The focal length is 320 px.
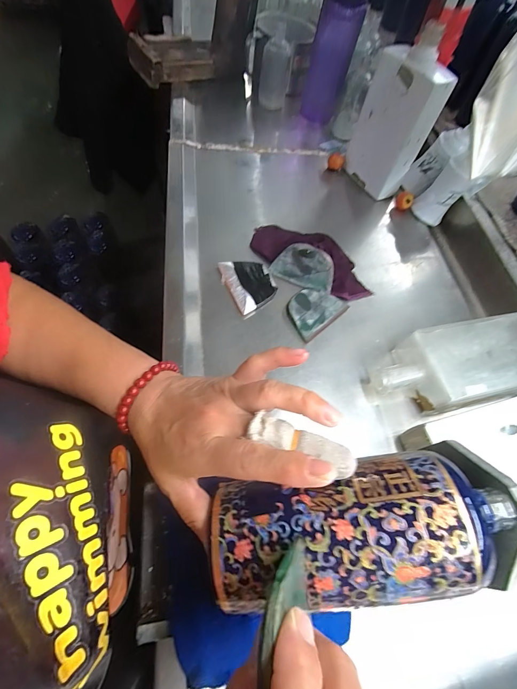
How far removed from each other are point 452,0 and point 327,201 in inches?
11.06

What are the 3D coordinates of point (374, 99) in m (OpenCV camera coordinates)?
(0.175, -0.371, 0.486)

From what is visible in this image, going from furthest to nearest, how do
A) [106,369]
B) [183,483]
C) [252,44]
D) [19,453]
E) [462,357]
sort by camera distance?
[252,44]
[462,357]
[106,369]
[183,483]
[19,453]

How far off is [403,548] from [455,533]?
3.0 centimetres

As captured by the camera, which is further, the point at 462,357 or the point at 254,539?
the point at 462,357

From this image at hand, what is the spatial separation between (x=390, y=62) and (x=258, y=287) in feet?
1.18

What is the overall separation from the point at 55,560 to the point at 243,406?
12.9cm

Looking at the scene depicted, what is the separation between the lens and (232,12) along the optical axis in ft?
2.20

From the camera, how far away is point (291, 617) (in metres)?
0.13

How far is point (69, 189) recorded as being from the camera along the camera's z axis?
1460mm

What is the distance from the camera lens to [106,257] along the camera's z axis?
102.0cm

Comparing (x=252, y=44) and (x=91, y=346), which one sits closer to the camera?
(x=91, y=346)

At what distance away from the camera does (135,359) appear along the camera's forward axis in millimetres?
261

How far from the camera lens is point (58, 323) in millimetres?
276

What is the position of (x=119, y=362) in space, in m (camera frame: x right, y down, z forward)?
(-0.111, 0.014, 0.255)

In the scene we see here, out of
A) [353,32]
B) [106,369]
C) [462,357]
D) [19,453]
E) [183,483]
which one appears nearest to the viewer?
[19,453]

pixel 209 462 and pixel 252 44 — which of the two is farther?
pixel 252 44

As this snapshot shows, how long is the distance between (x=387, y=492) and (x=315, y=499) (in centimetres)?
4.3

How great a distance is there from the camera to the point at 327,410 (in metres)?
0.19

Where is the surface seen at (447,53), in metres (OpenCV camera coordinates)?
(0.271, -0.417, 0.460)

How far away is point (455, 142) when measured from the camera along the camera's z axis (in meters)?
0.51

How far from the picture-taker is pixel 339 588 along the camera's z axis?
179mm

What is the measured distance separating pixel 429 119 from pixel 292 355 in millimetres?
460
